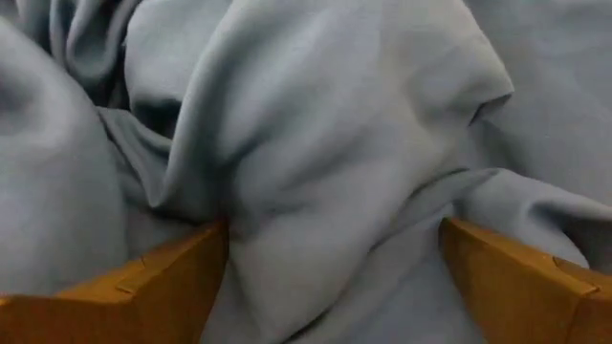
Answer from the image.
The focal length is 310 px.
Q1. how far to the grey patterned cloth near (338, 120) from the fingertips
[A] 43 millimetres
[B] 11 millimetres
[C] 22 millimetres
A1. A

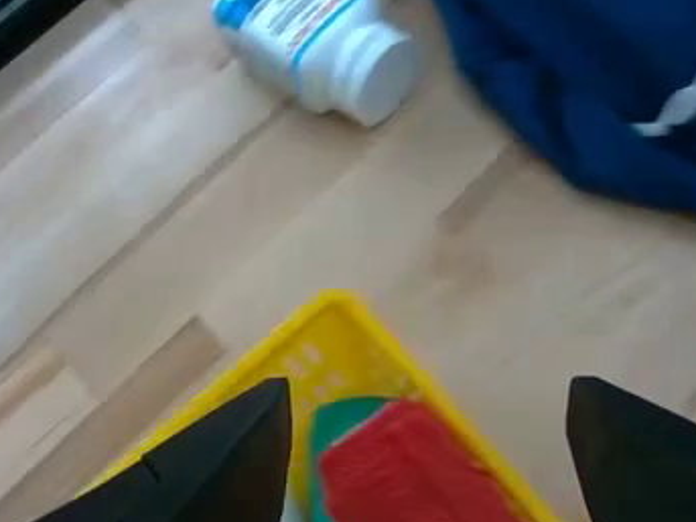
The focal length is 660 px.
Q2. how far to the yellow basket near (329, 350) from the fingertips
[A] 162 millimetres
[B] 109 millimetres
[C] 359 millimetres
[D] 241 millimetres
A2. B

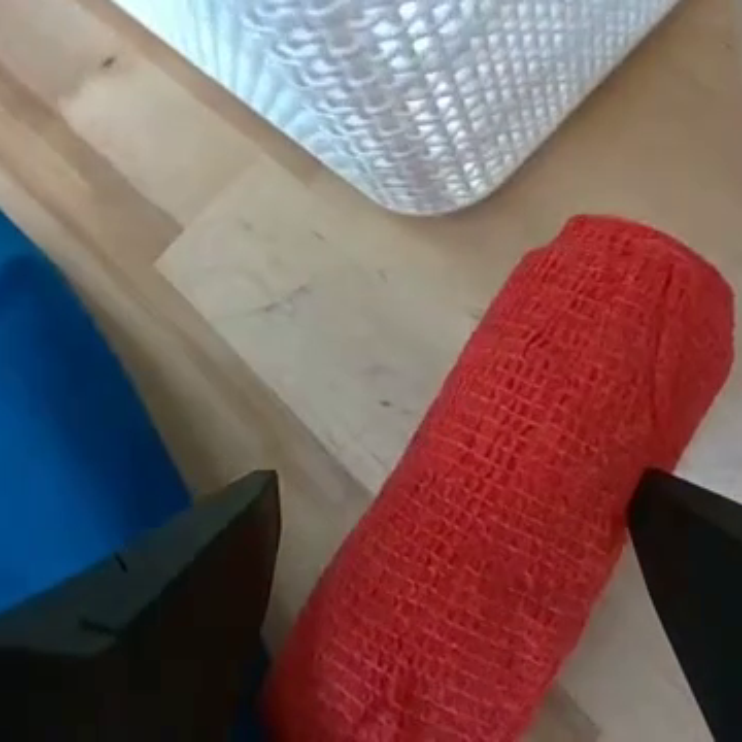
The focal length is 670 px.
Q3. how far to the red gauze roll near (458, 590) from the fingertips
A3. 17 millimetres

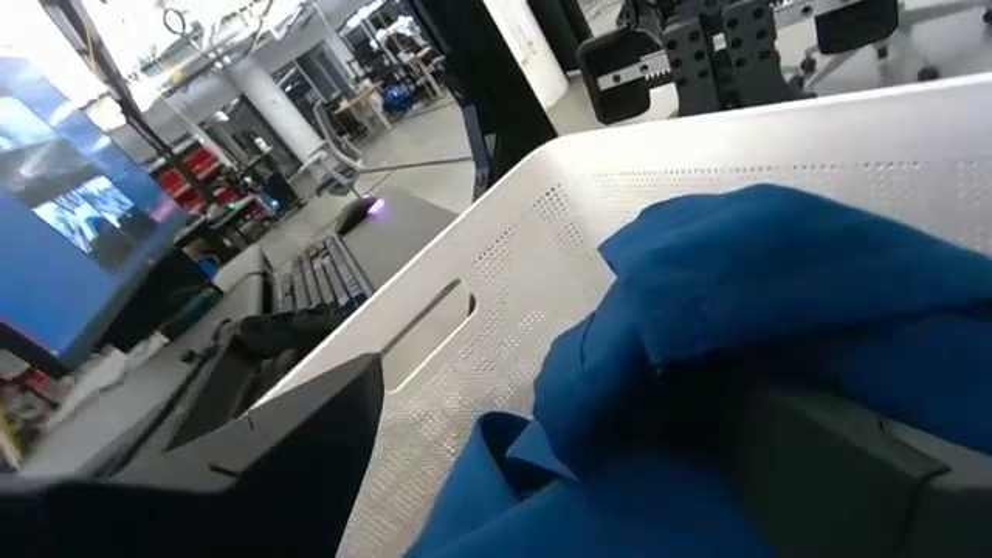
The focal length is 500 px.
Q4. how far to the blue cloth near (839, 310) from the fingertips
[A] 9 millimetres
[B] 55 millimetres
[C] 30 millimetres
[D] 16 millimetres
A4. B

